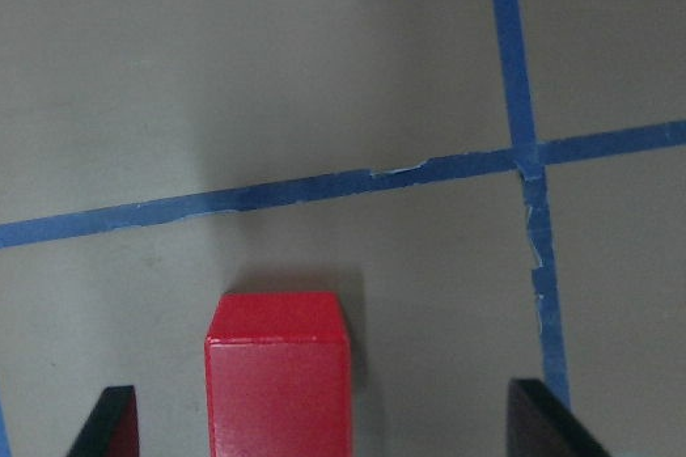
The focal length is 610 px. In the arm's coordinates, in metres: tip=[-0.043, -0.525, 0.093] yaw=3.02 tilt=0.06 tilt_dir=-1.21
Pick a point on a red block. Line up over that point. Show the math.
Red block: pixel (276, 346)
Going straight down, the gripper lands at: (312, 341)
Error right in the picture ~ -0.011 m
Error up in the picture ~ -0.001 m
Picture right, in the arm's axes = (cos(yaw), sin(yaw)) = (cos(3.02), sin(3.02)) = (-0.993, 0.121)
Picture up, in the arm's axes = (-sin(yaw), cos(yaw)) = (-0.121, -0.993)
Move = error right * picture right + error up * picture up = -0.011 * (-0.993, 0.121) + (-0.001) * (-0.121, -0.993) = (0.011, 0.000) m
Goal = tip + move = (-0.043, -0.525) + (0.011, 0.000) = (-0.032, -0.525) m
Length of the move = sqrt(0.011**2 + 0.000**2) = 0.011 m
Lined up to begin with (within 0.02 m)? 0.011 < 0.02, so yes
